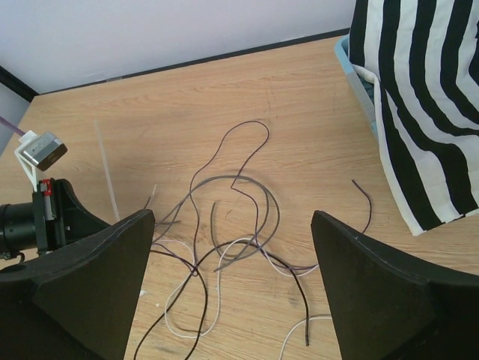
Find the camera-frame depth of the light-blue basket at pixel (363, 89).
33.9cm
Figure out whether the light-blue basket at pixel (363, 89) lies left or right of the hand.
right
